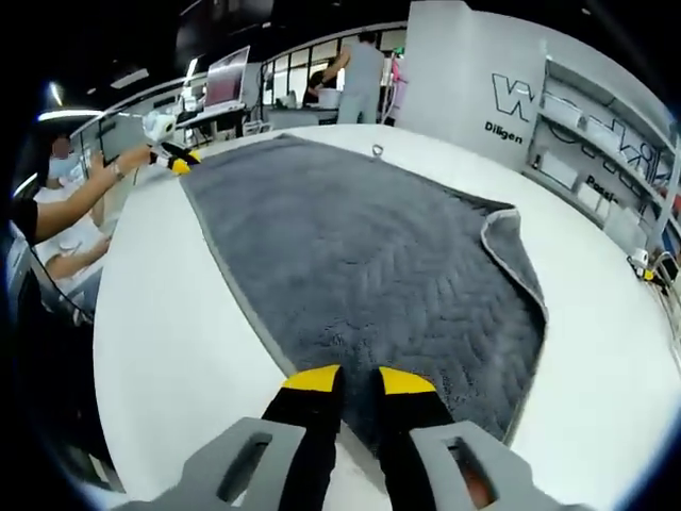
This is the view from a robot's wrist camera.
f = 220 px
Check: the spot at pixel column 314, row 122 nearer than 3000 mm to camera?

Yes.

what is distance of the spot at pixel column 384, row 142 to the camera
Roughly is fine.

636 mm.

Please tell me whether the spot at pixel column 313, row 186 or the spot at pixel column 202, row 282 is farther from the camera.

The spot at pixel column 313, row 186.

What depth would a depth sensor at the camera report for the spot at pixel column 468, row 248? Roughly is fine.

215 mm.

